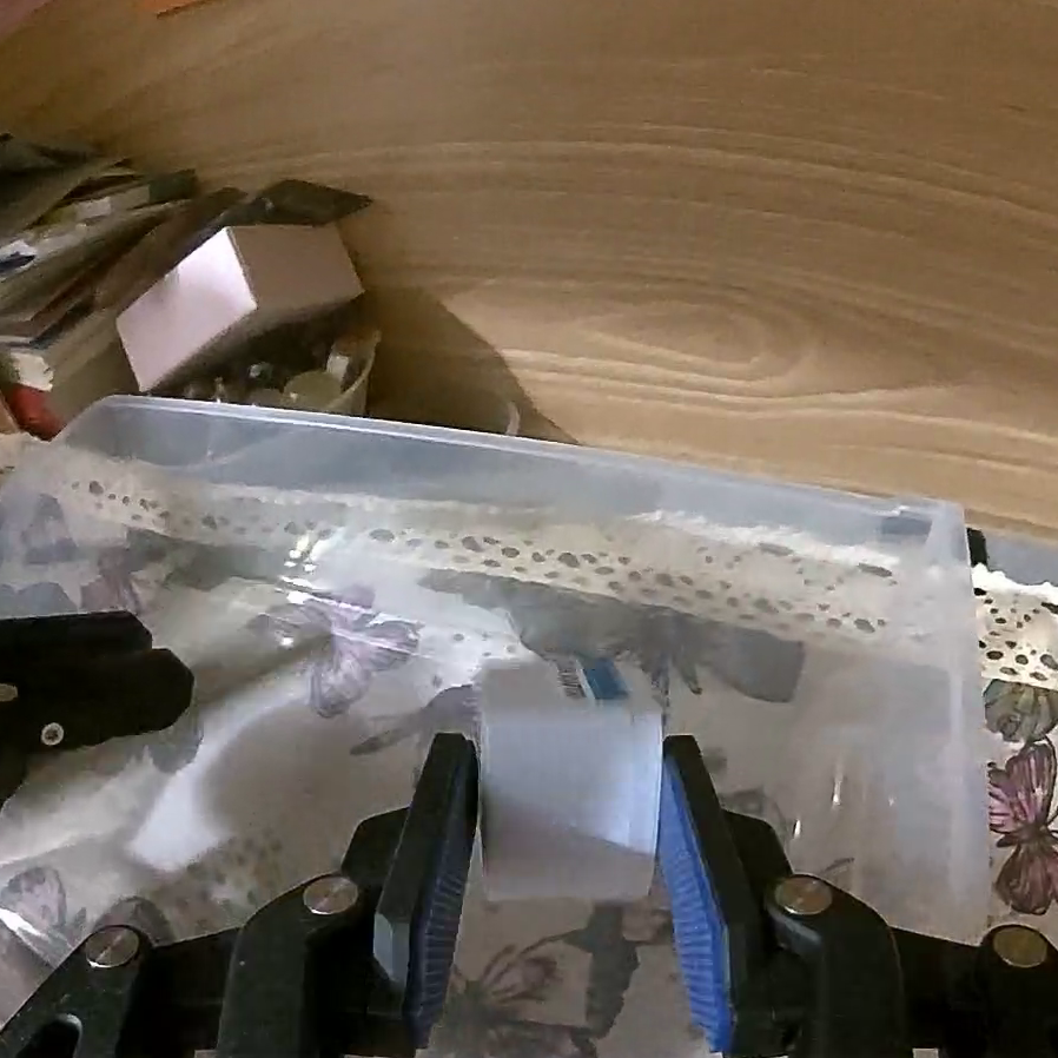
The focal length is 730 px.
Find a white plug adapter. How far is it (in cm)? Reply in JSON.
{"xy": [566, 793], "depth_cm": 11.1}
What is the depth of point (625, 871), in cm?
11.4
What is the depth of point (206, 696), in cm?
20.9
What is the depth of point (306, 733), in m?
0.199
